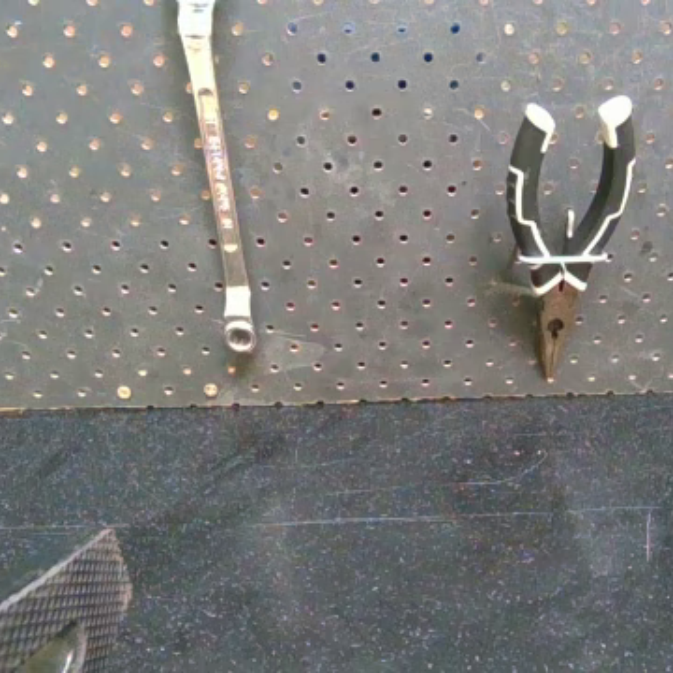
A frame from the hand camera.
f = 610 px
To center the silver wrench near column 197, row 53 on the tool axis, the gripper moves 4.1in left and 2.7in up.
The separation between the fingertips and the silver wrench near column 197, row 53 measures 9.8in.
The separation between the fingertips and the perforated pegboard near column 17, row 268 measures 12.8in.
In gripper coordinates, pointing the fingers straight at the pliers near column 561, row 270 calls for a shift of 2.6in right and 1.3in down.
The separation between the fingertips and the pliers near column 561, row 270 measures 9.4in.
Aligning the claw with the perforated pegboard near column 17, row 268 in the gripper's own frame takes 8.9in left and 1.5in down.
